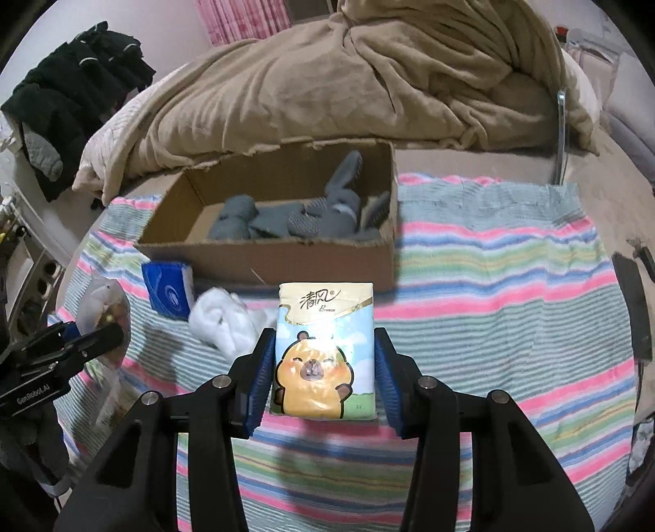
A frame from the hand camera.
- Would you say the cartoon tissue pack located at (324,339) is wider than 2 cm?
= Yes.
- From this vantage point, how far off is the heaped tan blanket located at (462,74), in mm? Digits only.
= 262
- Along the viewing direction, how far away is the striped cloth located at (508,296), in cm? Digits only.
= 16.3
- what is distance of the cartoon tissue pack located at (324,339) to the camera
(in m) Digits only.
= 0.106
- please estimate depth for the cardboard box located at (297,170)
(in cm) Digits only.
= 24.9
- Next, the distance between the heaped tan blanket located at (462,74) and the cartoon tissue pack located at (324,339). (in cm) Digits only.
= 42.8
